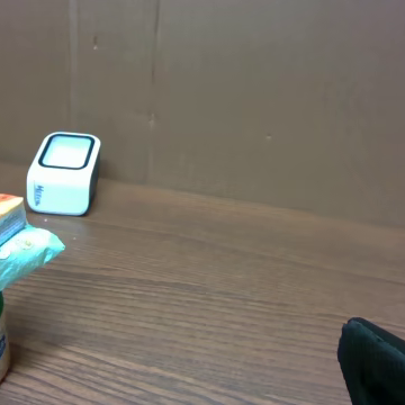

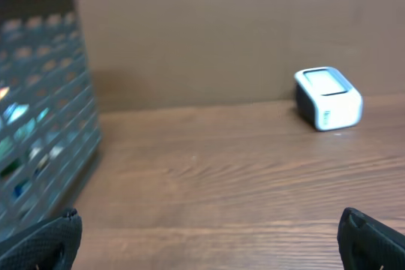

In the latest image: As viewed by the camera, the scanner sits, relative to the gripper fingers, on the right.
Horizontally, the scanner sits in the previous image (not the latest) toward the left.
